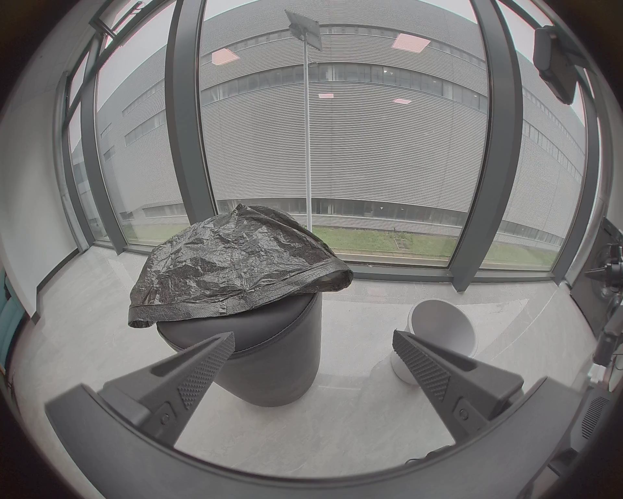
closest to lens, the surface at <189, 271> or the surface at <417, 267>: surface at <189, 271>
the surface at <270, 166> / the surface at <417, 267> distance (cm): 93
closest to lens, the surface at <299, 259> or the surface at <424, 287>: surface at <299, 259>
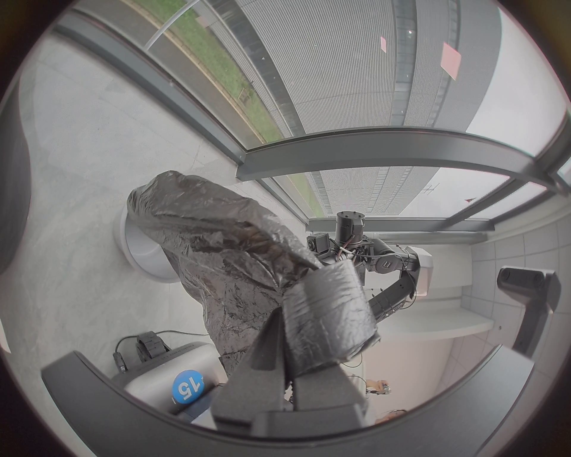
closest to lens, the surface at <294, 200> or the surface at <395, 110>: surface at <395, 110>
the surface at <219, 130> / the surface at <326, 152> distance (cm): 49
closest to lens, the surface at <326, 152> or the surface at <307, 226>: surface at <326, 152>
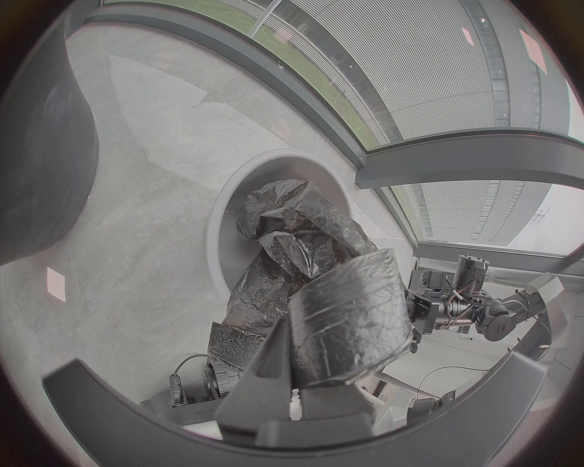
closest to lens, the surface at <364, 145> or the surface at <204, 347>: surface at <204, 347>
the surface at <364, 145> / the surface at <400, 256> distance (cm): 100
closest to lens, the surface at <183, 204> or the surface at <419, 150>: surface at <183, 204>
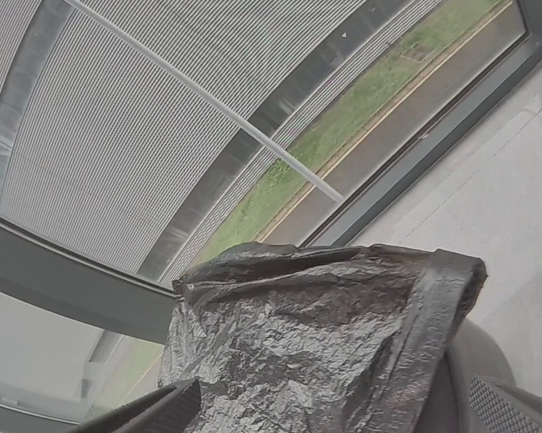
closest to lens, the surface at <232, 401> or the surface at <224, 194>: surface at <232, 401>
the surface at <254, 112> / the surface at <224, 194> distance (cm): 21
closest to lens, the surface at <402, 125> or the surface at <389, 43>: surface at <389, 43>
